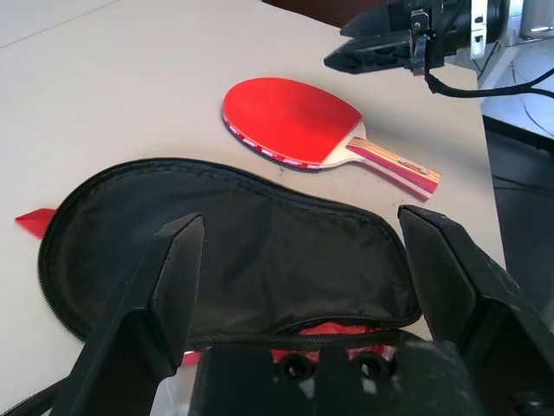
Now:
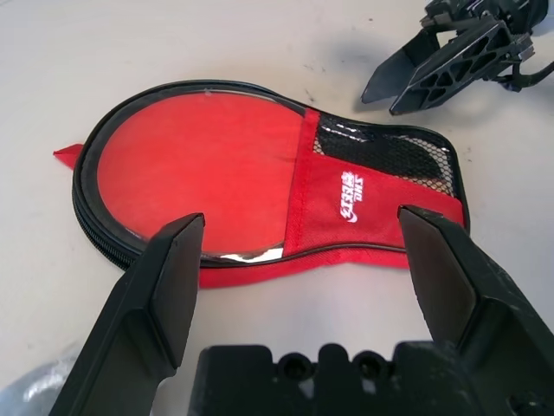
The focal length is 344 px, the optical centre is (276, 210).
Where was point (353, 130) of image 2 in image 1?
[314, 208]
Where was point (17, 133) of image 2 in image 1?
out of view
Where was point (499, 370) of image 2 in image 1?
on the gripper
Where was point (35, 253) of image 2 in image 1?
out of view
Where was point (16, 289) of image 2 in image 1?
out of view
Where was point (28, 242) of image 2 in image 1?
out of view
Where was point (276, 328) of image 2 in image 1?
hidden
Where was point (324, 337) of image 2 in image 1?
hidden
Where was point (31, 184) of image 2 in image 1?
out of view
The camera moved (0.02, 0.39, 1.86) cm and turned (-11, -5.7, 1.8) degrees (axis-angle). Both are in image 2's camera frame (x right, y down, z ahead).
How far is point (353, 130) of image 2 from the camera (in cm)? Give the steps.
Same point in image 1: (314, 208)
Lens distortion: small
Without the rotation = (314, 208) rotated by (11, 5.7, -1.8) degrees = (349, 139)
Shift in y = 139 - 130 = 9 px, too small to triangulate
Depth ~ 28.4 cm
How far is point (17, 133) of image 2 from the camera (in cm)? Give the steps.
Same point in image 1: out of view, so can't triangulate
Depth ~ 25.5 cm
